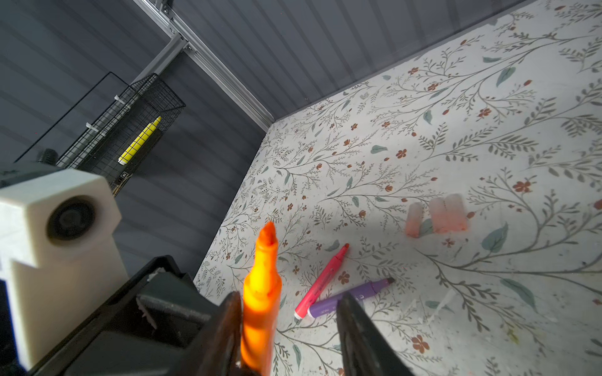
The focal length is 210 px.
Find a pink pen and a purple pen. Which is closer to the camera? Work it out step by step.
Pink pen: at (335, 263), depth ≈ 30.2 cm
Purple pen: at (367, 290), depth ≈ 25.3 cm
Compare the depths: 25.3 < 30.2
Closer: purple pen
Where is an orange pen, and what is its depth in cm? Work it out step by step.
Location: (262, 289)
Edge pixels: (243, 295), (279, 300)
Size in the image = √((279 - 243)² + (300 - 295)²) = 36 px
Actual size ≈ 1.4 cm
Distance = focal length × actual size / size in the image = 210 × 1.4 / 36 = 8.2 cm
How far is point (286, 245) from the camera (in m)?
0.41
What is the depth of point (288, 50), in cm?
58.4
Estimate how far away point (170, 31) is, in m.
0.63
